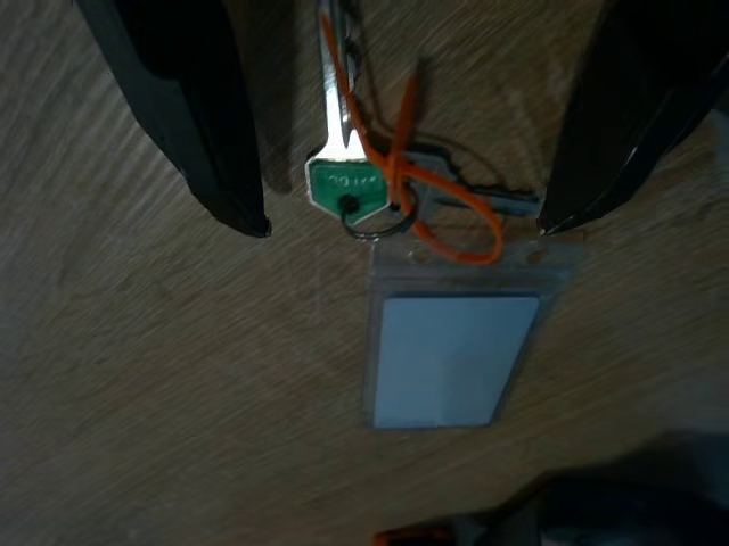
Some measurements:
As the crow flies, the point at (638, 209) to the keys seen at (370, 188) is 72 mm.
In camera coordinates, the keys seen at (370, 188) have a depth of 110 mm.
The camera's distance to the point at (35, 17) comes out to 80 mm.
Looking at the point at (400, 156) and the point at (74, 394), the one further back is the point at (74, 394).
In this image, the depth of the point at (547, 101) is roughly 98 mm.
